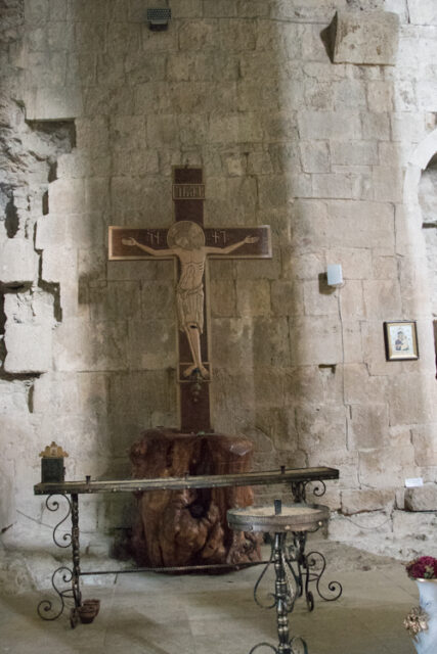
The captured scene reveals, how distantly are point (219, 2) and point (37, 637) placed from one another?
485cm

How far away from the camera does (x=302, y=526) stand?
8.39ft

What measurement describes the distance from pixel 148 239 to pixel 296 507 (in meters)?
2.51

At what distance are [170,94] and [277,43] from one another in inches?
40.1

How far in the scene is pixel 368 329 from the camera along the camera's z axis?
500 centimetres

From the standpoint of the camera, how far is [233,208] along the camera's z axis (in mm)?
4988

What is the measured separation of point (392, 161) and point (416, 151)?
23cm

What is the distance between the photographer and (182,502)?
12.8 ft

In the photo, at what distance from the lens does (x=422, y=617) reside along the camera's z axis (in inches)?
95.3

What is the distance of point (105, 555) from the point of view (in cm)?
437

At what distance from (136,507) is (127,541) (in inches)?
13.3

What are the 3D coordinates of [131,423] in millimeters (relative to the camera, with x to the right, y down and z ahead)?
(-657, 731, 4711)

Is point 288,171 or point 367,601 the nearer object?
point 367,601

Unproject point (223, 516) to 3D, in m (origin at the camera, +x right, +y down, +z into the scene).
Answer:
(0.03, 1.20, 3.93)

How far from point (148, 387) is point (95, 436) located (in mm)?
539

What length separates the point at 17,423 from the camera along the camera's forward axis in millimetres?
4684

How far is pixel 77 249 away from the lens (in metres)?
4.85

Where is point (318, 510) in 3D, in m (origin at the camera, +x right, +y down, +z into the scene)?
(0.44, 0.81, 2.76)

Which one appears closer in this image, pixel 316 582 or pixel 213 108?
pixel 316 582

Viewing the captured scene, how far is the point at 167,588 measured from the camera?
3.74 metres
